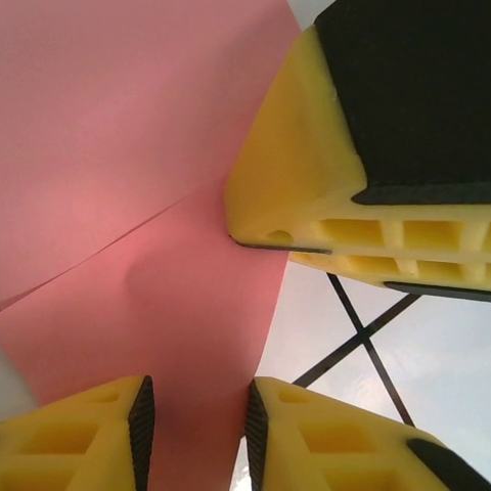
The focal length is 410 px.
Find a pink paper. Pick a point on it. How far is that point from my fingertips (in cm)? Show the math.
Where the fingertips would meet: at (199, 395), depth ≈ 9.4 cm
Pink paper: at (173, 304), depth ≈ 11.7 cm
Ahead = object depth - fingertip depth = 11.7 - 9.4 = 2.3 cm
Right of the fingertips ≈ -0.7 cm
Down from the fingertips ≈ -1.8 cm
Total distance = √(ahead² + right² + down²) = √(2.3² + (-0.7)² + (-1.8)²) = 3.0 cm
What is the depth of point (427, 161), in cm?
5.1
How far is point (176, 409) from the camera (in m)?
0.110
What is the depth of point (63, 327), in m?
0.104
